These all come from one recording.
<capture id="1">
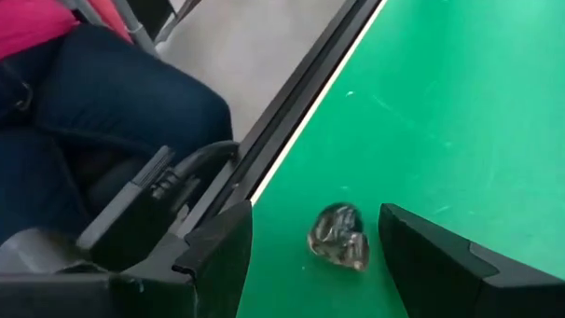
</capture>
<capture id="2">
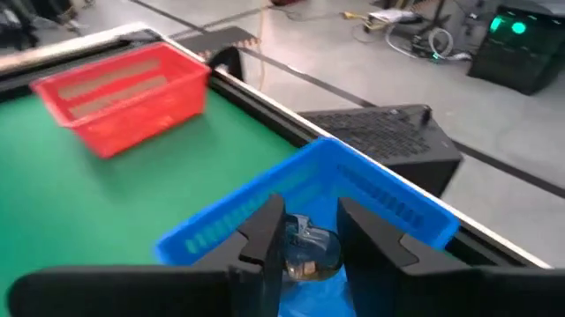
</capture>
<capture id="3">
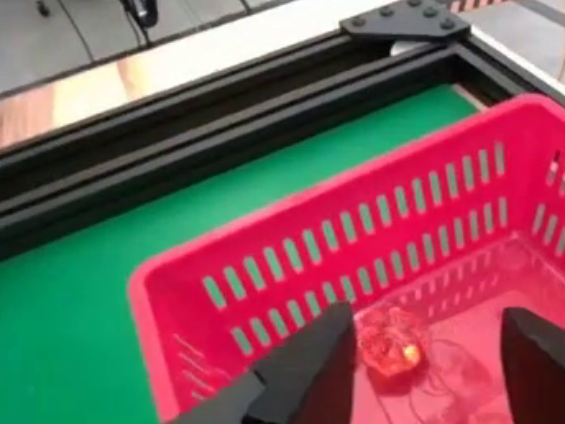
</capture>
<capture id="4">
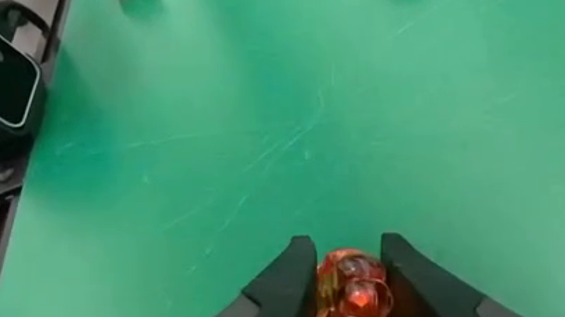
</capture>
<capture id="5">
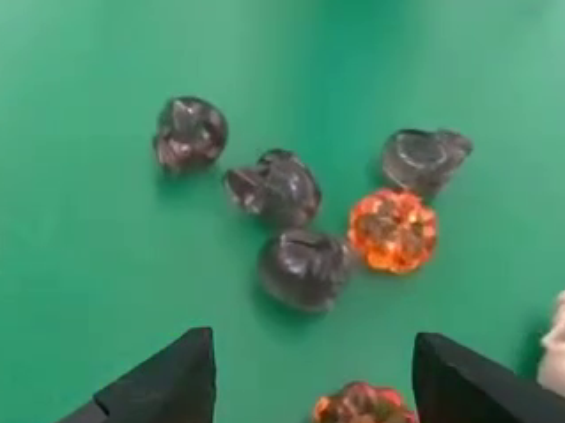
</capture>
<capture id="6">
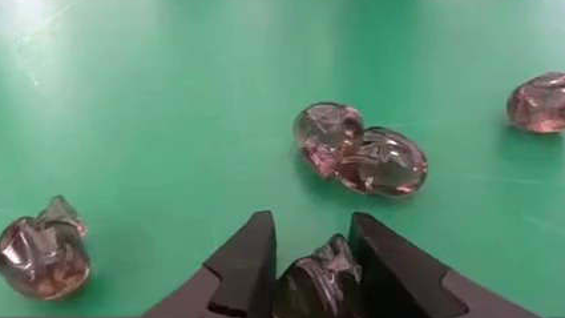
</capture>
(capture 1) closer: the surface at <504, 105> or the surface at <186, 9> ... The surface at <504, 105>.
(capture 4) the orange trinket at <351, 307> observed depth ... 0.090 m.
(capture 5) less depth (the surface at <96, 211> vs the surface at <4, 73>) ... The surface at <96, 211>.
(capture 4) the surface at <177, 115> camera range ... 0.172 m.
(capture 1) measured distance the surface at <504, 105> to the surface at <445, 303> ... 0.116 m.
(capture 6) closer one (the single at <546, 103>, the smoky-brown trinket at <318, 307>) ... The smoky-brown trinket.
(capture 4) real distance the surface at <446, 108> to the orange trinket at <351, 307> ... 0.068 m.
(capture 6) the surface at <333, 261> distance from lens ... 0.094 m.
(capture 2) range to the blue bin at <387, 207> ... 0.212 m.
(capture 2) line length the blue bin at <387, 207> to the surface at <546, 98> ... 2.290 m.
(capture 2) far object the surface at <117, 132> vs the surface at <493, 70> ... The surface at <493, 70>.
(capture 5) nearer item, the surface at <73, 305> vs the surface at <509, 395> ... The surface at <509, 395>.
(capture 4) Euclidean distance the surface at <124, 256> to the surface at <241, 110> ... 0.062 m.
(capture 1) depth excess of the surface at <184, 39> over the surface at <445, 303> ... 1.531 m.
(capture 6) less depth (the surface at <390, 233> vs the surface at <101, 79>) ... The surface at <390, 233>.
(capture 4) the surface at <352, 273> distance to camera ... 0.094 m.
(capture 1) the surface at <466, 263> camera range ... 0.061 m.
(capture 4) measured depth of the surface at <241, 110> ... 0.160 m.
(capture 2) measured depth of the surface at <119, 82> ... 0.357 m.
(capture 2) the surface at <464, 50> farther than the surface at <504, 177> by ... 0.933 m.
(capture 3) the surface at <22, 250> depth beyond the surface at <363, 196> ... 0.102 m.
